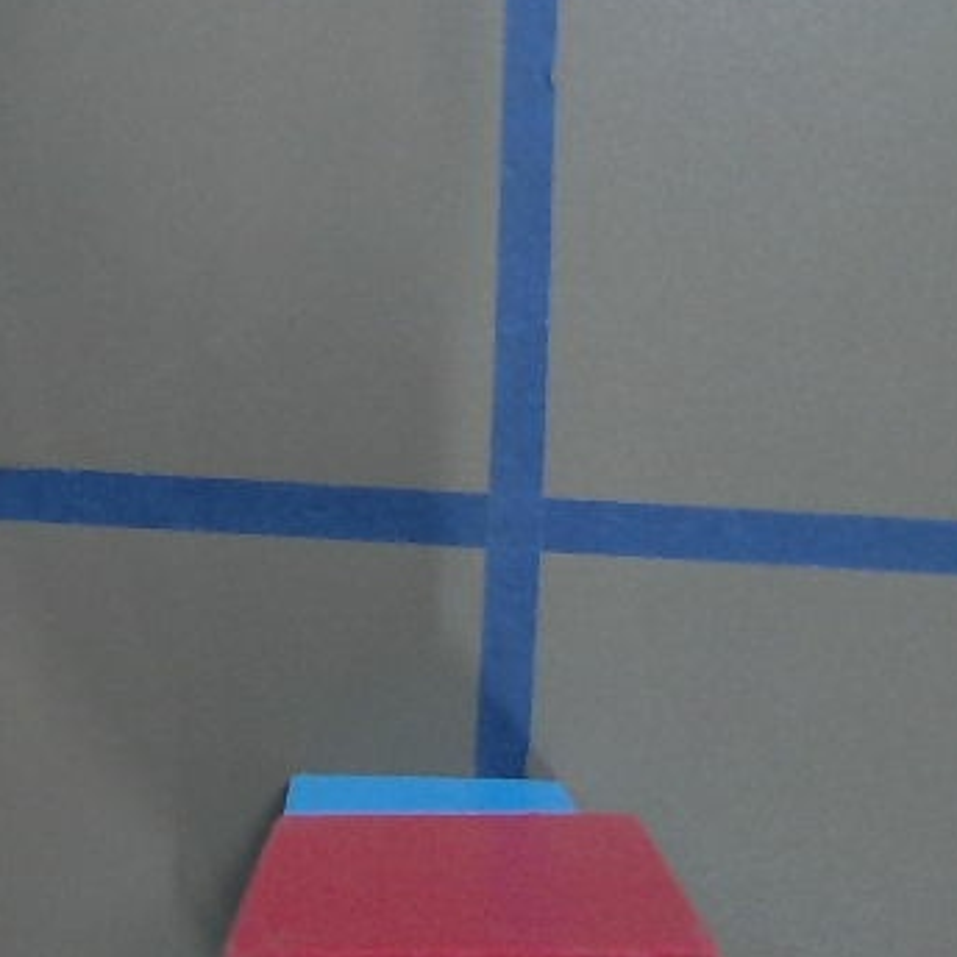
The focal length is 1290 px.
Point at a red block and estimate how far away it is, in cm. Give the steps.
Position in the image: (393, 922)
Opposite edges: (237, 923), (699, 923)
Span in pixels = 699 - 237 = 462 px
Real span ≈ 5.4 cm
Distance from the camera = focal length · real span / span in pixels = 1290 · 5.4 / 462 = 15.1 cm
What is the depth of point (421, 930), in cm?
14.7
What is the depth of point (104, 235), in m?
0.240
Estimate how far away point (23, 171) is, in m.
0.240
